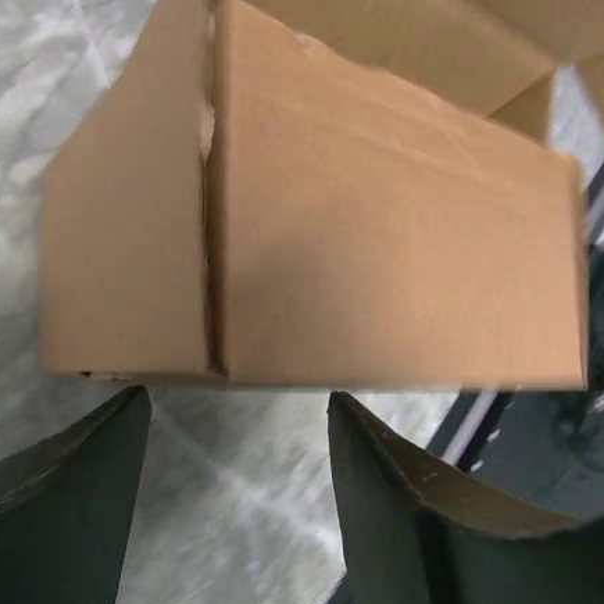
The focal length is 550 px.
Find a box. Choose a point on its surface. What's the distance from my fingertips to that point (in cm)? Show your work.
Where the fingertips would meet: at (236, 401), depth ≈ 14.9 cm
Box: at (313, 193), depth ≈ 8.8 cm
Ahead = object depth − fingertip depth = 8.8 − 14.9 = -6.1 cm
Right of the fingertips ≈ 1.5 cm
Down from the fingertips ≈ -4.1 cm
Distance = √(ahead² + right² + down²) = √((-6.1)² + 1.5² + (-4.1)²) = 7.5 cm
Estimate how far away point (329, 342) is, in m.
0.088
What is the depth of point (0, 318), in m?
0.154
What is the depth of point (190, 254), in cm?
8.2
